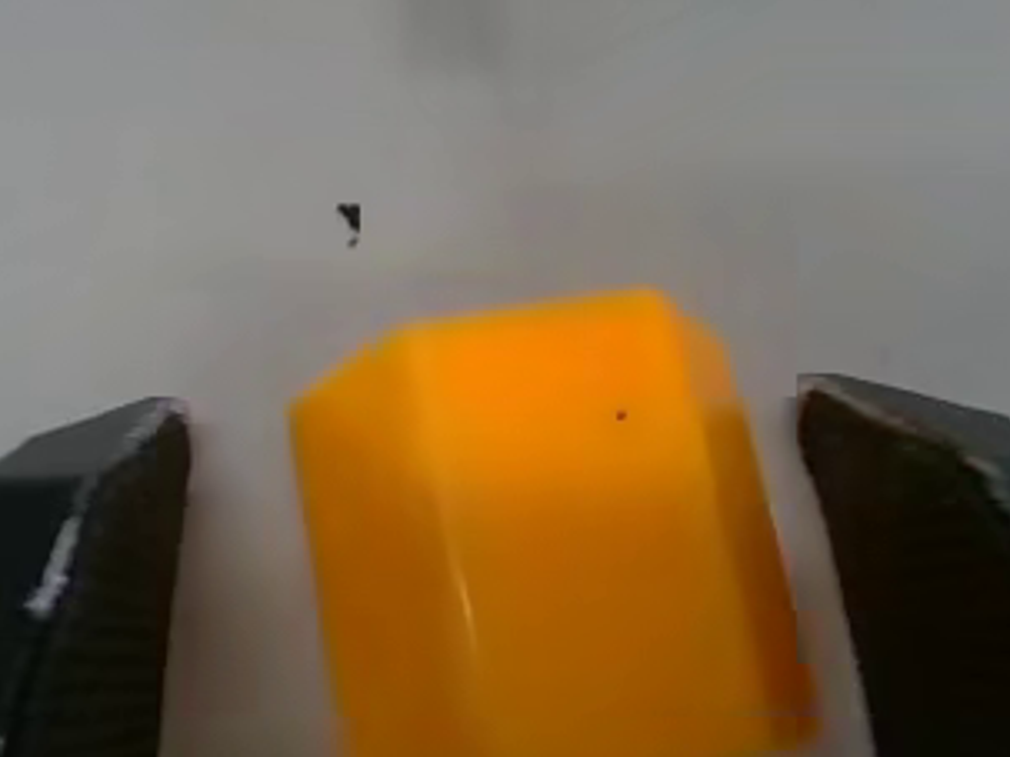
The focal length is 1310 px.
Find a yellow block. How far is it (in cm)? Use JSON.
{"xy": [545, 541], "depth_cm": 8.2}
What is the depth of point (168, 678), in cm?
9.4
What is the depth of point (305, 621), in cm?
9.5
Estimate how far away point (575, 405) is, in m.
0.08
